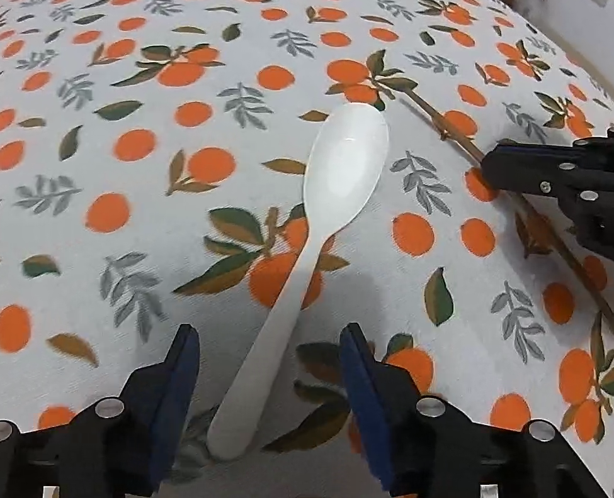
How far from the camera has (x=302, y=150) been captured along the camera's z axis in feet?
0.591

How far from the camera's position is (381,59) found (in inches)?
8.86

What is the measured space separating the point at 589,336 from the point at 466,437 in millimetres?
135

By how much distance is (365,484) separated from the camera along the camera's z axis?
11.6 centimetres

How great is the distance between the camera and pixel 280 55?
0.708 feet

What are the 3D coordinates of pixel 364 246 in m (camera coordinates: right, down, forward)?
(0.024, -0.001, 0.159)

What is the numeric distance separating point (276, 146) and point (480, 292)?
0.115m

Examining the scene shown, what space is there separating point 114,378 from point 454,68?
0.266m

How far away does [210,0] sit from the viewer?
0.247 meters

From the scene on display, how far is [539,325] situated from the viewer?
0.495 ft

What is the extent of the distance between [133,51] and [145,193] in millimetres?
121

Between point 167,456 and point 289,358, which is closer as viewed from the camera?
point 167,456

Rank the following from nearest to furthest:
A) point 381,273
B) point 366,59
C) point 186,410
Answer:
point 186,410, point 381,273, point 366,59

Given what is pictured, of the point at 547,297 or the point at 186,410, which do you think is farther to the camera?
the point at 547,297

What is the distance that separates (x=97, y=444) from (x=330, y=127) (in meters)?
0.150

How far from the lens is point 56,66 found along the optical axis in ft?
0.655

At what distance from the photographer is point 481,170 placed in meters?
0.176

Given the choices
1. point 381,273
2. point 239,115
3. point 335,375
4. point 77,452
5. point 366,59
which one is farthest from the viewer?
point 366,59

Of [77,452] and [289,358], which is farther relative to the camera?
[289,358]

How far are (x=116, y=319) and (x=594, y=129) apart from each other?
0.337 metres

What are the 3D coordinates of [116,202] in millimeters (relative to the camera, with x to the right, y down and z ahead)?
(-84, -21, 156)

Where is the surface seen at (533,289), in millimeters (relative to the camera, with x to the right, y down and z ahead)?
(106, 19, 159)

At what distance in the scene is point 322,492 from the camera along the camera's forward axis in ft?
0.373
